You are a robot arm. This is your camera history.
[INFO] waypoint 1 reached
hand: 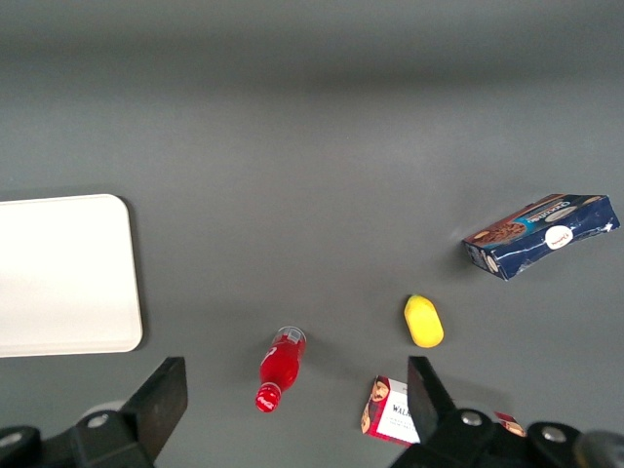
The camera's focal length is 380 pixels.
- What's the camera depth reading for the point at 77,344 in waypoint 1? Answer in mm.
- Its depth is about 641 mm.
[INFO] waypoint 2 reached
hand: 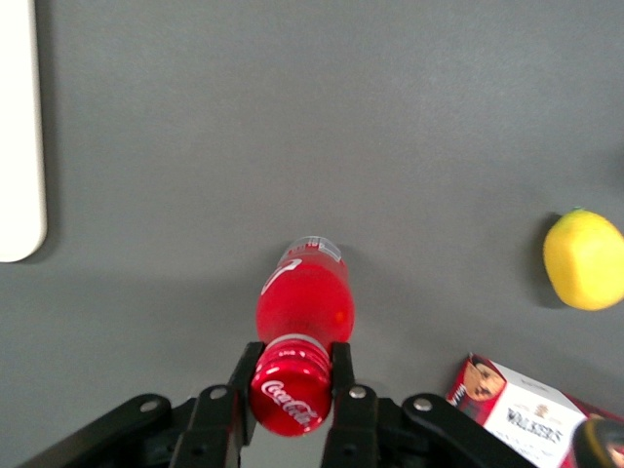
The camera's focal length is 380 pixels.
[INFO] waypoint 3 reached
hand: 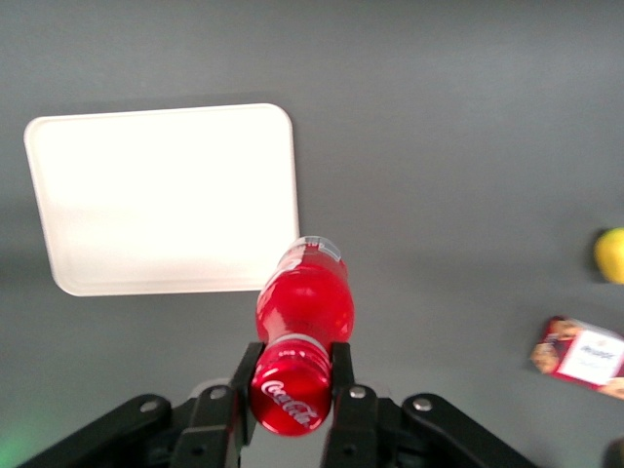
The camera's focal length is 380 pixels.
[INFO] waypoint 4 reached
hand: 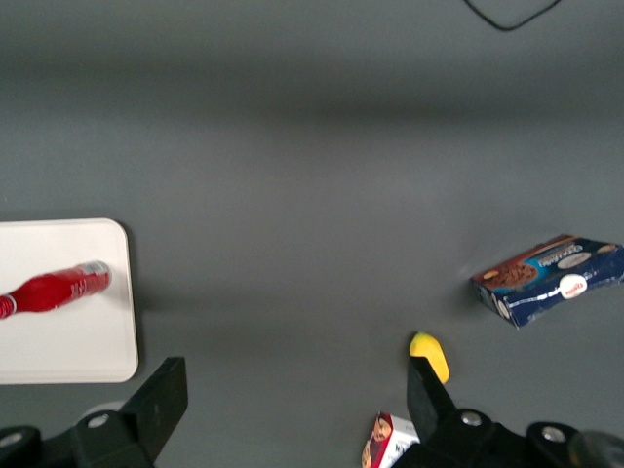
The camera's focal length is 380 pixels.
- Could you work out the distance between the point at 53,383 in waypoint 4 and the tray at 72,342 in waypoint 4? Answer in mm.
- Roughly 83 mm.
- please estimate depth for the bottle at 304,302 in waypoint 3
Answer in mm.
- Roughly 184 mm from the viewpoint.
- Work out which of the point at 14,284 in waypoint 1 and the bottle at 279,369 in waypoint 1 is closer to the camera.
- The bottle at 279,369 in waypoint 1 is closer to the camera.
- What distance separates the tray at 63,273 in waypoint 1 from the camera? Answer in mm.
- The tray at 63,273 in waypoint 1 sits about 629 mm away.
